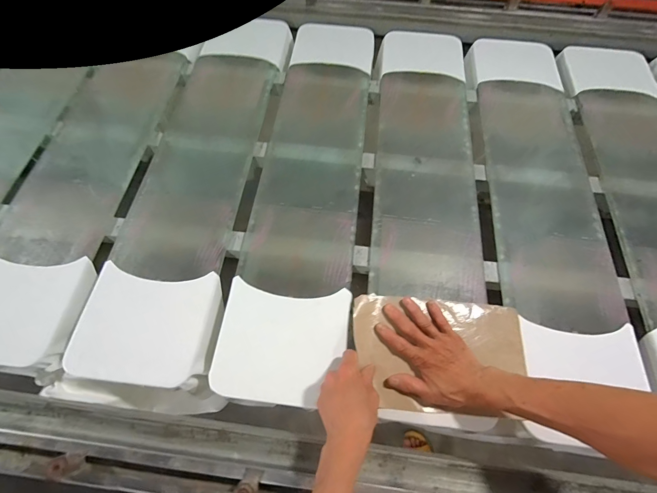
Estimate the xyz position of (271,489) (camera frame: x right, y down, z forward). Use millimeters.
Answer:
(-73, 311, 393)

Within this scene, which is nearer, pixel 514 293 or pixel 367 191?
pixel 514 293

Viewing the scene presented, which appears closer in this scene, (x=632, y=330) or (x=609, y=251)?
(x=632, y=330)

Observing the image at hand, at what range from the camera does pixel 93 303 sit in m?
0.509

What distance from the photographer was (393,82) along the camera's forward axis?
0.738 metres

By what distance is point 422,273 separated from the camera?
1.754 ft

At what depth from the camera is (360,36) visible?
32.07 inches

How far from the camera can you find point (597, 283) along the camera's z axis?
53.1 centimetres

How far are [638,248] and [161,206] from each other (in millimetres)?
887

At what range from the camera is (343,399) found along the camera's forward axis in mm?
382

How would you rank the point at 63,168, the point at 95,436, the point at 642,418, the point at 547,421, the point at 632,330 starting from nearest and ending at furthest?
the point at 642,418
the point at 547,421
the point at 95,436
the point at 632,330
the point at 63,168

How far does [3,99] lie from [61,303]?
58.3 centimetres

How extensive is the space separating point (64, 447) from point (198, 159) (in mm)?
511

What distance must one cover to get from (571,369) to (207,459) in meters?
0.559

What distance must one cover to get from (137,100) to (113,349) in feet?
1.859

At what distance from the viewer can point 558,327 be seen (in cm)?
50.2

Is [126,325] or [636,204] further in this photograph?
[636,204]

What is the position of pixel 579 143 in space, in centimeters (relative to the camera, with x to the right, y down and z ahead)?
(54.6, -22.3, 66.9)

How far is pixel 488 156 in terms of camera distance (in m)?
0.647

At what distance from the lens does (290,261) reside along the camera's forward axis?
536mm

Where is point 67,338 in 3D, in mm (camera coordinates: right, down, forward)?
(-419, 147, 494)

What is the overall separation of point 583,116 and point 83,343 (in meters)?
1.096

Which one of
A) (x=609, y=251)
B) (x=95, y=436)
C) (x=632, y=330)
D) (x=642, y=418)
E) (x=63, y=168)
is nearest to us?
(x=642, y=418)
